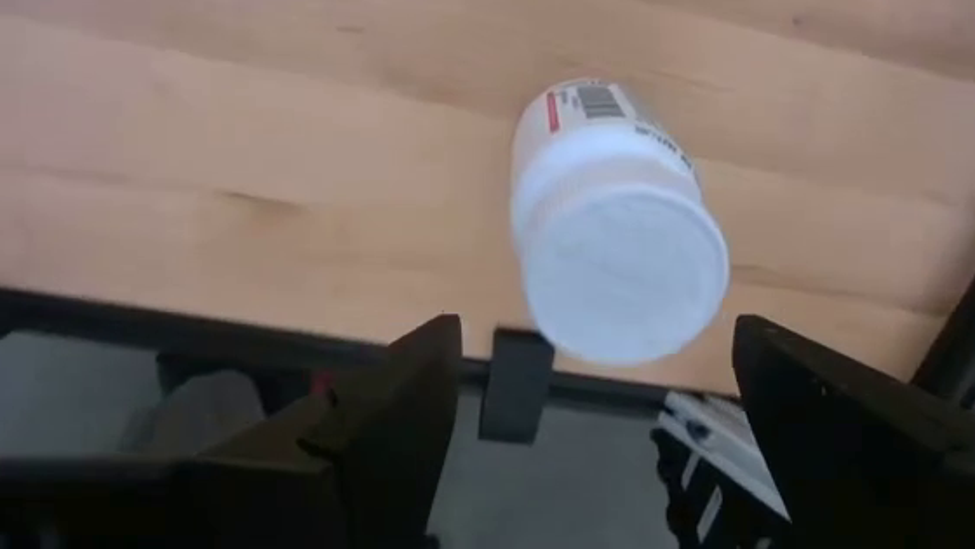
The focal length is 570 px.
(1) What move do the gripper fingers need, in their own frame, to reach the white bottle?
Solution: Right 0.2 cm, up 1.8 cm, forward 0.5 cm.
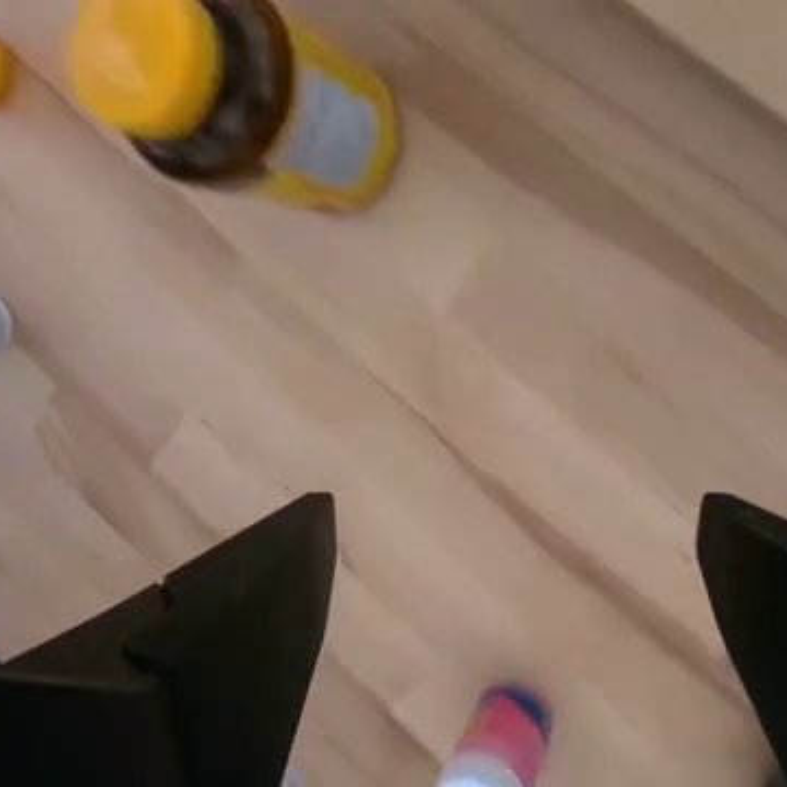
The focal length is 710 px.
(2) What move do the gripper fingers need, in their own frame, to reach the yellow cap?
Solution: Left 10.4 cm, up 8.1 cm, forward 13.5 cm.
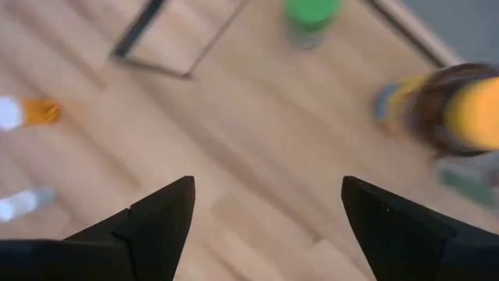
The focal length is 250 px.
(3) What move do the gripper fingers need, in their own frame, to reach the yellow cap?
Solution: Right 13.0 cm, up 1.7 cm, forward 5.8 cm.
